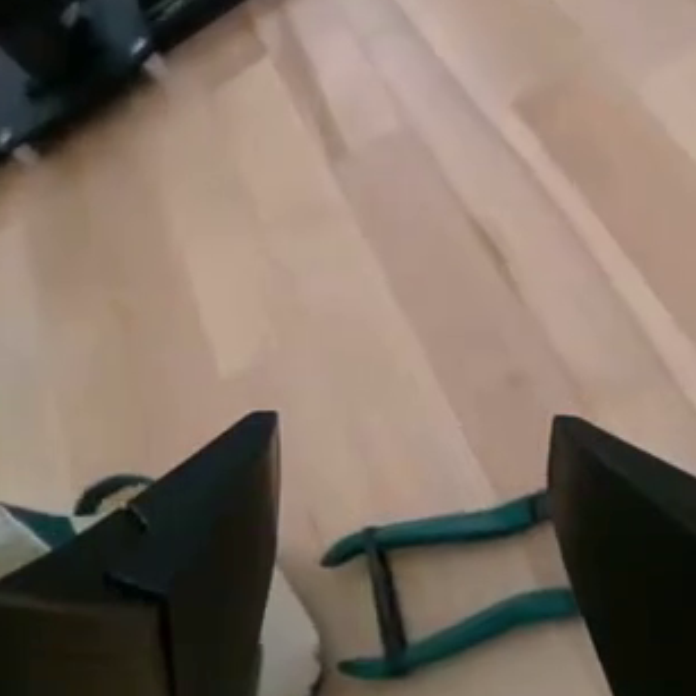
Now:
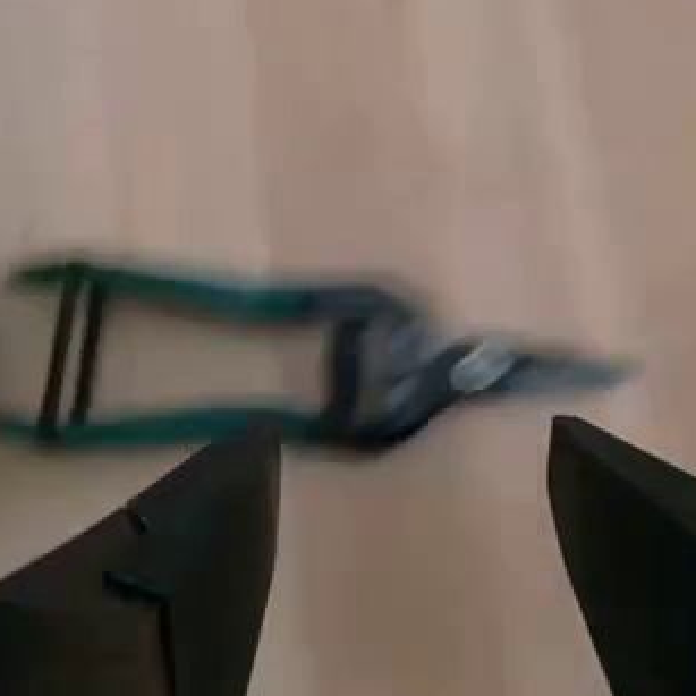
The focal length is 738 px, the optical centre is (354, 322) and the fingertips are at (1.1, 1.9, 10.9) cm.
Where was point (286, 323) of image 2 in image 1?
[522, 527]
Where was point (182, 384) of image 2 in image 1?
[465, 600]
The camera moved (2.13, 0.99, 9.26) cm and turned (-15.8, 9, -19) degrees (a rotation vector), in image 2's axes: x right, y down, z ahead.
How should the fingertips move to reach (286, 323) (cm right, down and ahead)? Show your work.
Match in image 1: (522, 527)
Lens distortion: small
With the camera's turn undone = (522, 527) rotated by (15.8, -9, 19) degrees = (362, 342)
Parallax in x = 362 - 286 = 76 px
Pixels from centre = 362 - 354 = 8 px
Depth = (focal length * move right - pixels from centre * move ahead) / parallax = (738 * 2.13 - 8 * 9.26) / 76 = (1571.94 - 74.08) / 76 = 1497.86 / 76 = 19.7 cm
Right of the camera = (x - centre x) * depth / focal length = (286 - 354) * 19.7 / 738 = -1.8 cm
Down from the camera = (y - centre y) * depth / focal length = (323 - 322) * 19.7 / 738 = 0.0 cm
Offset = (right, down, depth) - fingertips = (-1.8, 0.0, 19.7) - (1.1, 1.9, 10.9) = (-2.9, -1.9, 8.8) cm
Between the fingers? no
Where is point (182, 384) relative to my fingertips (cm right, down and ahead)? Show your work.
Match in image 1: (465, 600)
Lens distortion: small
With the camera's turn undone = (465, 600) rotated by (15.8, -9, 19) degrees = (289, 388)
Parallax in x = 289 - 182 = 107 px
Pixels from centre = 289 - 354 = -65 px
Depth = (focal length * move right - pixels from centre * move ahead) / parallax = (738 * 2.13 - (-65) * 9.26) / 107 = (1571.94 - (-601.9)) / 107 = 2173.84 / 107 = 20.3 cm
Right of the camera = (x - centre x) * depth / focal length = (182 - 354) * 20.3 / 738 = -4.7 cm
Down from the camera = (y - centre y) * depth / focal length = (384 - 322) * 20.3 / 738 = 1.7 cm
Offset = (right, down, depth) - fingertips = (-4.7, 1.7, 20.3) - (1.1, 1.9, 10.9) = (-5.8, -0.2, 9.4) cm
Between the fingers? no
